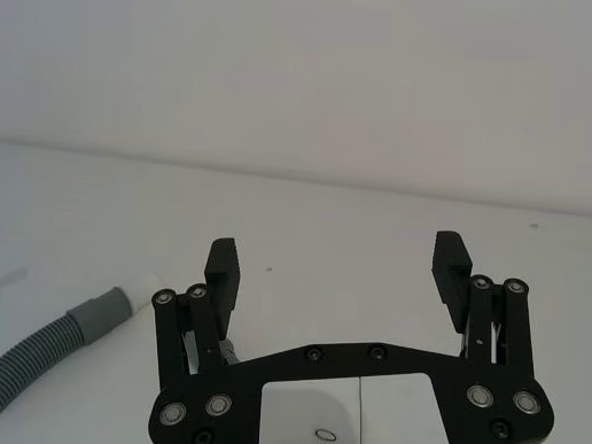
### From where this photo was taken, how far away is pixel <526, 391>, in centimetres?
Roughly 10.7cm from the viewpoint.

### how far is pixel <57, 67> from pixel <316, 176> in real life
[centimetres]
~30.2cm

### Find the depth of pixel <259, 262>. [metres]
I'd say 0.376m.

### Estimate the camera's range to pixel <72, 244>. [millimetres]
Roughly 391mm.

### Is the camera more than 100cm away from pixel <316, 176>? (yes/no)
No

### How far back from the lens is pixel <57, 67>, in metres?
It's roughly 0.488m from the lens.

